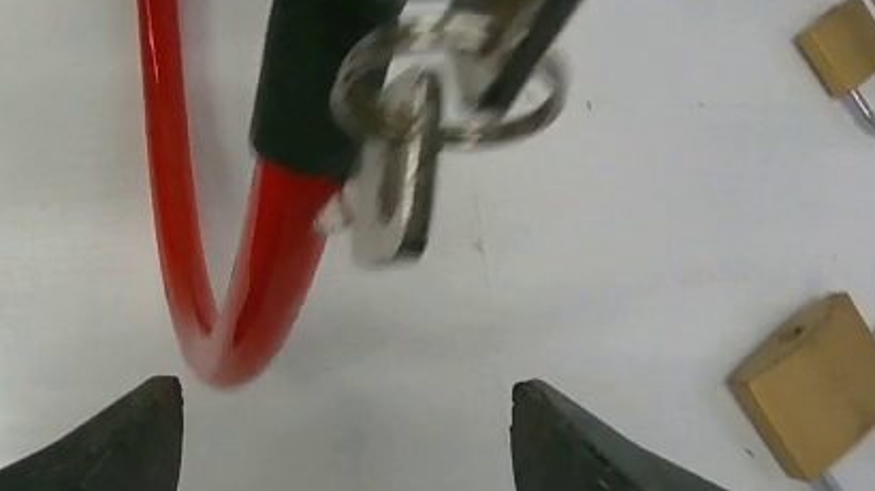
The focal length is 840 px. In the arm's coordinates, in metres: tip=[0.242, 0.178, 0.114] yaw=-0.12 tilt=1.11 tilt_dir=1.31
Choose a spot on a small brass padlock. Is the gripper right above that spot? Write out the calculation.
Small brass padlock: pixel (846, 48)
Going straight down, the gripper lands at: (247, 435)
Gap right in the image ≈ 0.238 m
Gap up in the image ≈ 0.159 m
Image right, in the arm's axes = (cos(yaw), sin(yaw)) = (cos(-0.12), sin(-0.12)) = (0.993, -0.120)
Image up, in the arm's axes = (-sin(yaw), cos(yaw)) = (0.120, 0.993)
Move = gap right * image right + gap up * image up = 0.238 * (0.993, -0.120) + 0.159 * (0.120, 0.993) = (0.255, 0.129) m
New position = tip + move = (0.242, 0.178) + (0.255, 0.129) = (0.497, 0.307) m
Length of the move = sqrt(0.255^2 + 0.129^2) = 0.286 m
Lined up (within 0.02 m)? 0.286 >= 0.02, so no
